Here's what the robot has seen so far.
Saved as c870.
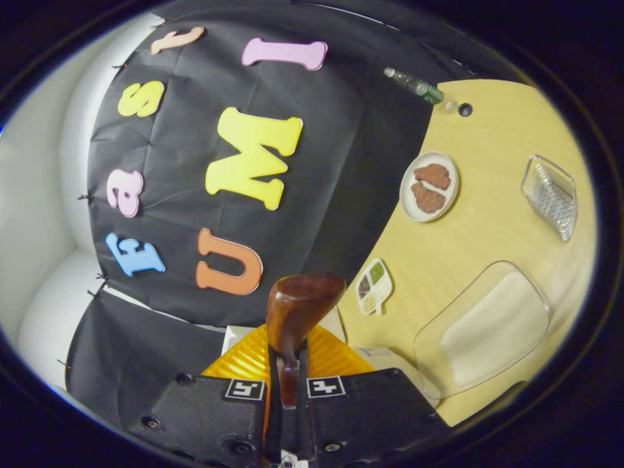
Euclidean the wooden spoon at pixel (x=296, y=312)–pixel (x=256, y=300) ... 35.5 inches
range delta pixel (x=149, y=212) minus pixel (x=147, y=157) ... 3.7 inches
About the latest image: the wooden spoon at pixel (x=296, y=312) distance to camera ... 3.1 inches
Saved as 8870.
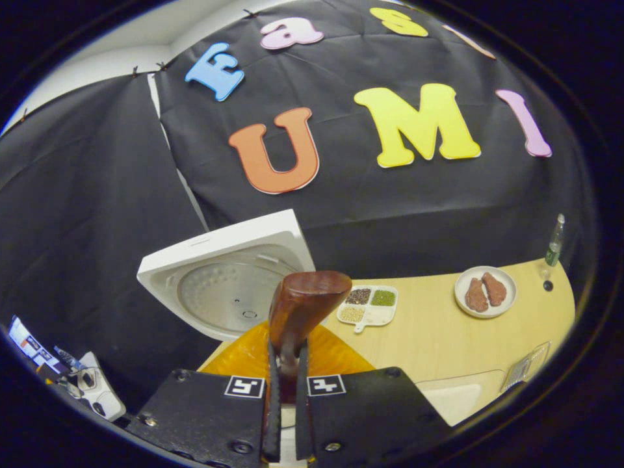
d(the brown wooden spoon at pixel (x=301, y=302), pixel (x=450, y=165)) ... 26.7 inches
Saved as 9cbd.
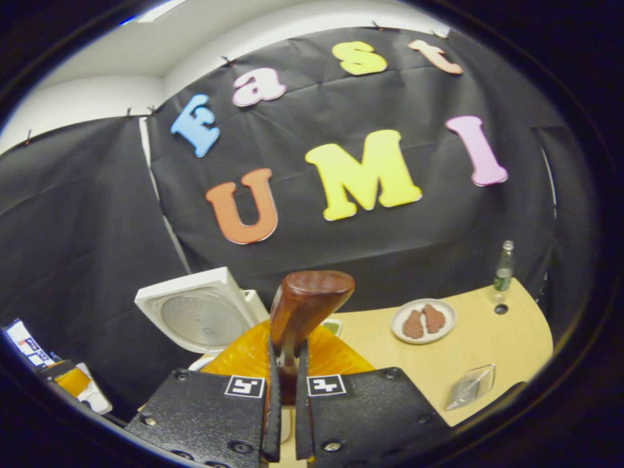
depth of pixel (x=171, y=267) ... 30.0 inches
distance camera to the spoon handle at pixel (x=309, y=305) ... 3.0 inches
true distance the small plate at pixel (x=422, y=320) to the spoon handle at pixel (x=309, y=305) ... 25.1 inches
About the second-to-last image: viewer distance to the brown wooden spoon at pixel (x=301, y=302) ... 3.0 inches
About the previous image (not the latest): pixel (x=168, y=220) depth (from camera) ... 24.5 inches
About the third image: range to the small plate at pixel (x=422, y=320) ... 21.0 inches
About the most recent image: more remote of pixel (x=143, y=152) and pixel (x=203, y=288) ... Pixel (x=143, y=152)
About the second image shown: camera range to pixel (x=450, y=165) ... 20.2 inches
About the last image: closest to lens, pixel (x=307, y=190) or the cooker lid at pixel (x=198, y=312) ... The cooker lid at pixel (x=198, y=312)
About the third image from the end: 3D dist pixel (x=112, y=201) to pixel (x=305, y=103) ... 39.3 inches
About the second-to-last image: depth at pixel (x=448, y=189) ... 21.4 inches
